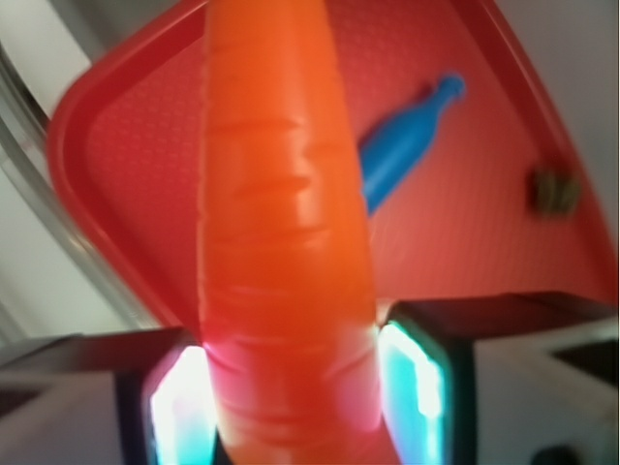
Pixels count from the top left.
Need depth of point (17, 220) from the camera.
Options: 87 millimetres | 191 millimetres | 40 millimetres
191 millimetres
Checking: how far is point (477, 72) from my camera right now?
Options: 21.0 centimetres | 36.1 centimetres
21.0 centimetres
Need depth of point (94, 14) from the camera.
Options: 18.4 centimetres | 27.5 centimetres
18.4 centimetres
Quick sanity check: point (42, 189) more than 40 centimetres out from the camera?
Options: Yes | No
No
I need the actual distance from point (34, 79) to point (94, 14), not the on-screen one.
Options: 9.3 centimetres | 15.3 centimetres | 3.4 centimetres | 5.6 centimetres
5.6 centimetres
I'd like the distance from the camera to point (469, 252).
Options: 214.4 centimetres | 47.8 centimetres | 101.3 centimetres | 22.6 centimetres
22.6 centimetres
